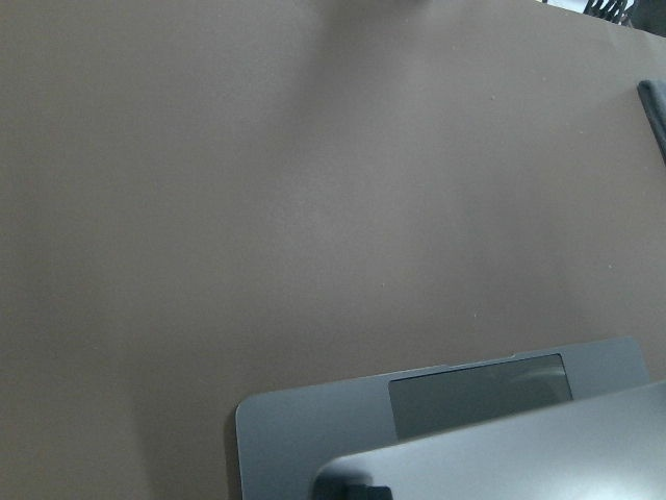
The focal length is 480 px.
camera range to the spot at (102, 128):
256 mm
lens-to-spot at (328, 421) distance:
251 mm
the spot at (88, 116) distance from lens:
255 mm
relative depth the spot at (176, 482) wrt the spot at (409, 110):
-132 mm
